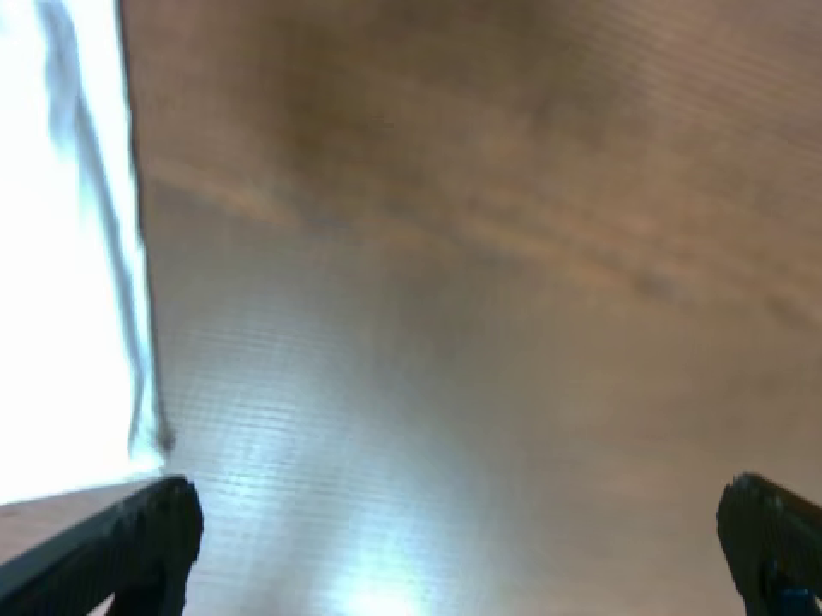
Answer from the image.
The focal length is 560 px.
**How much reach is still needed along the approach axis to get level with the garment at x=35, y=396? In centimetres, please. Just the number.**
10.4

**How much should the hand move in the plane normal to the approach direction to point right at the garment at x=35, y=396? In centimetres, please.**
16.4 left, then 5.1 down

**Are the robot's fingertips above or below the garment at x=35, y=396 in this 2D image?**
below

